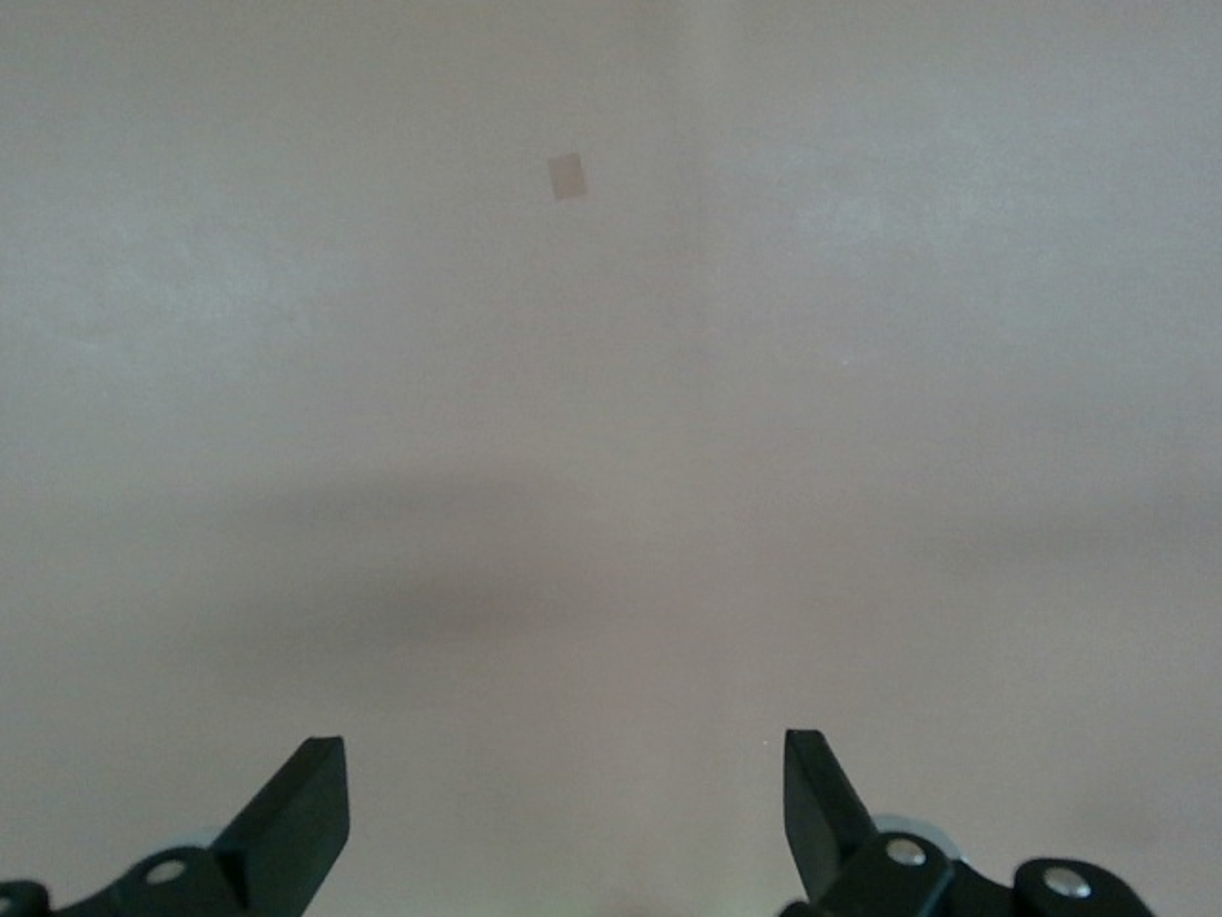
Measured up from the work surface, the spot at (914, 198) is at 0 mm.
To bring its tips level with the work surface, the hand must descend 411 mm.
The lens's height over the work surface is 560 mm.
